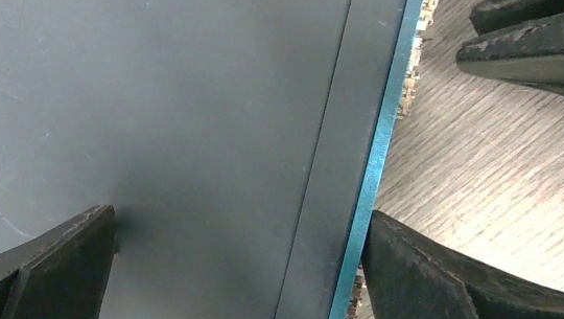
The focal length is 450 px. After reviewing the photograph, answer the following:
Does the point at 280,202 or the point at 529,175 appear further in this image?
the point at 529,175

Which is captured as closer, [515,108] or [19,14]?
[19,14]

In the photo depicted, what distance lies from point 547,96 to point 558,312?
122 millimetres

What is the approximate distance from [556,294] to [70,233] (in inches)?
4.28

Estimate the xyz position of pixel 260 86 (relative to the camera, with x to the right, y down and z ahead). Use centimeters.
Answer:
(-0.7, -2.2, 13.5)

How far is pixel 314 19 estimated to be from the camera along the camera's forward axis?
133mm

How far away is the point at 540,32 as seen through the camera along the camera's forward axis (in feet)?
0.35

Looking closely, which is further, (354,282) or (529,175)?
(529,175)

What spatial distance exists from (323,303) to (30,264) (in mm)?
80

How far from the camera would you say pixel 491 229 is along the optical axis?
0.556ft

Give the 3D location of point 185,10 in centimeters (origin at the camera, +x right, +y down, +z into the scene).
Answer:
(-3.0, -4.6, 13.7)

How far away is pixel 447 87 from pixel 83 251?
0.447 ft

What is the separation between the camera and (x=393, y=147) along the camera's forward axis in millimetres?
174

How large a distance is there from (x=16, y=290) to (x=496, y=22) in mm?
142

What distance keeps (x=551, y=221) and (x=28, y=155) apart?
0.18m

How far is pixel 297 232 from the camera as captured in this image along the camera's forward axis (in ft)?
0.44

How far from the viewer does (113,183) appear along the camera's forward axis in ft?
0.46

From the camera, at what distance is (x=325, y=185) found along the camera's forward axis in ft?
0.44

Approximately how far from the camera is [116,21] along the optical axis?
0.14m

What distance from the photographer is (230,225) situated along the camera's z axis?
136 millimetres

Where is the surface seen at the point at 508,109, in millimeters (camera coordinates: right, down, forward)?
(80, -18, 169)
